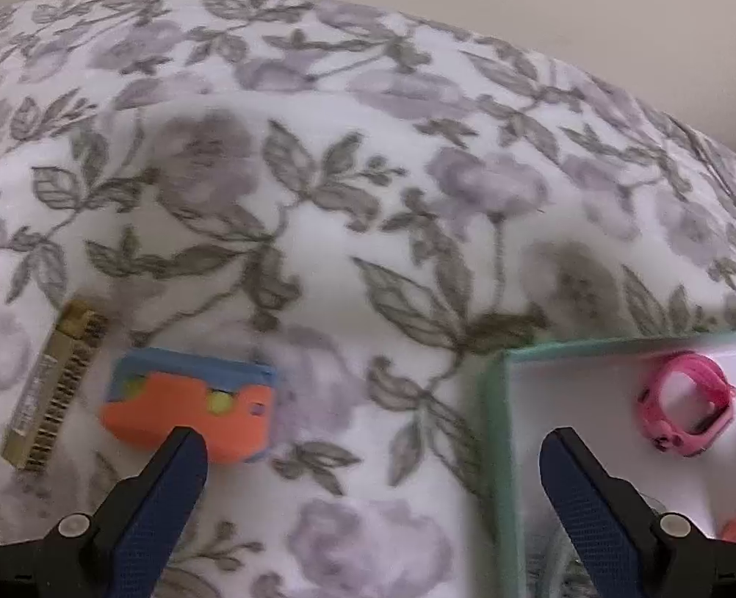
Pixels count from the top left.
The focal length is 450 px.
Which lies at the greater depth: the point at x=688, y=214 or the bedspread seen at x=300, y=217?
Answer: the point at x=688, y=214
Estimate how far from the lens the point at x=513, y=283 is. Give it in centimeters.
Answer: ~21.4 centimeters
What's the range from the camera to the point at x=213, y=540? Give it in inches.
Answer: ~6.1 inches
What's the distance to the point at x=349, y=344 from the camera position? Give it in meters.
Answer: ~0.194 meters
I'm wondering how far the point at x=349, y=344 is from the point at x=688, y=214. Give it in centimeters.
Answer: ~25.0 centimeters
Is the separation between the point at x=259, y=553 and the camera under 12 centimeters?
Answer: nope
